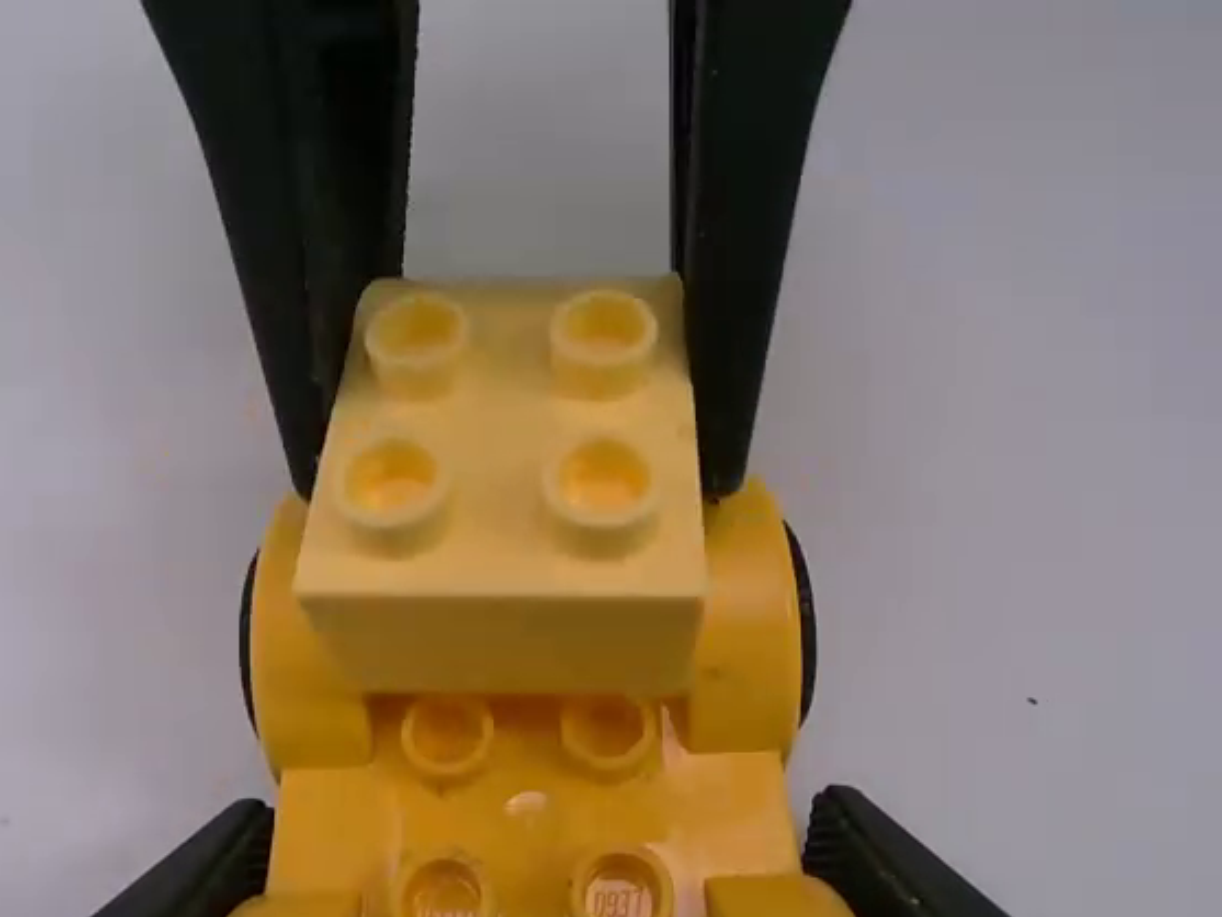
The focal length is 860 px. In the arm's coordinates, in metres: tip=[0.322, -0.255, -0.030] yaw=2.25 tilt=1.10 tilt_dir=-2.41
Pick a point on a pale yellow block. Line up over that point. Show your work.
Pale yellow block: at (505, 639)
Where the gripper would land: (543, 845)
Offset right in the image ≈ 0.001 m
Offset up in the image ≈ 0.007 m
Image right, in the arm's axes = (cos(yaw), sin(yaw)) = (cos(2.25), sin(2.25)) = (-0.628, 0.778)
Image up, in the arm's axes = (-sin(yaw), cos(yaw)) = (-0.778, -0.628)
Move = offset right × image right + offset up × image up = 0.001 × (-0.628, 0.778) + 0.007 × (-0.778, -0.628) = (-0.006, -0.004) m
New position = tip + move = (0.322, -0.255) + (-0.006, -0.004) = (0.316, -0.259) m
Length of the move = √((-0.006)² + (-0.004)²) = 0.007 m
Lined up already (within 0.02 m)? 0.007 < 0.02, so yes
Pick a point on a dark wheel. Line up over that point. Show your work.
Dark wheel: at (806, 626)
Where the gripper would land: (543, 845)
Offset right in the image ≈ 0.030 m
Offset up in the image ≈ 0.018 m
Image right, in the arm's axes = (cos(yaw), sin(yaw)) = (cos(2.25), sin(2.25)) = (-0.628, 0.778)
Image up, in the arm's axes = (-sin(yaw), cos(yaw)) = (-0.778, -0.628)
Move = offset right × image right + offset up × image up = 0.030 × (-0.628, 0.778) + 0.018 × (-0.778, -0.628) = (-0.033, 0.012) m
New position = tip + move = (0.322, -0.255) + (-0.033, 0.012) = (0.289, -0.243) m
Length of the move = √((-0.033)² + 0.012²) = 0.035 m
Lined up already (within 0.02 m)? 0.035 ≥ 0.02, so no
